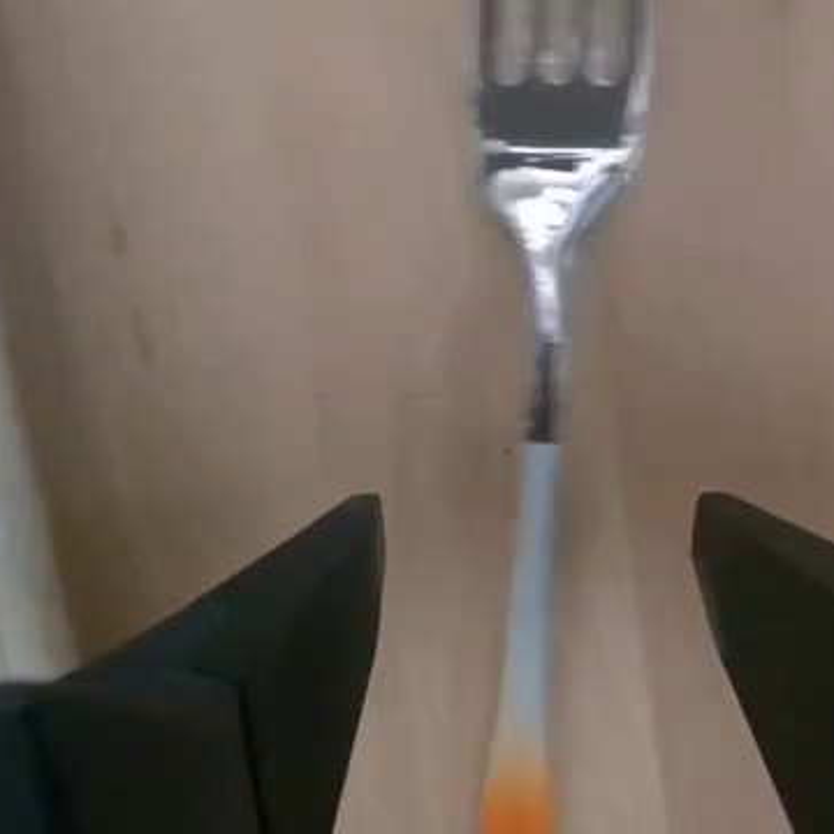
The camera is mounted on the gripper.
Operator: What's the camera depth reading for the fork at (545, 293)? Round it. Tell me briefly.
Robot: Depth: 12 cm.
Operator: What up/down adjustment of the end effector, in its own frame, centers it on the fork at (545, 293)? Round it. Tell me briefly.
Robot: 3 cm up relative to the gripper axis.
